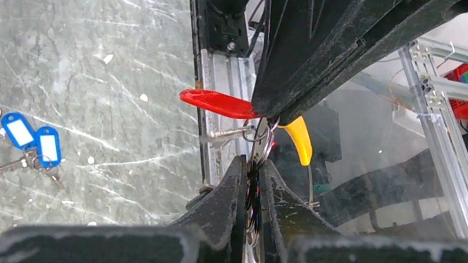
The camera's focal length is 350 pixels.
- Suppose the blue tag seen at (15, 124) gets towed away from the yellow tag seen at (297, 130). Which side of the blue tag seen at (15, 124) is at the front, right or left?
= left
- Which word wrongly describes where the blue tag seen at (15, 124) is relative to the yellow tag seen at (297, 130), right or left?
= right
